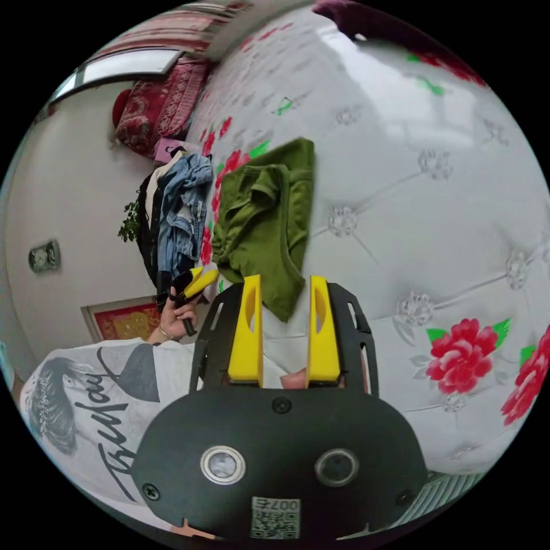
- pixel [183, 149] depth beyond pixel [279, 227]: 47.5 centimeters.
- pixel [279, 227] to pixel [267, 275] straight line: 6.7 centimeters.
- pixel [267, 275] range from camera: 22.1 centimeters.
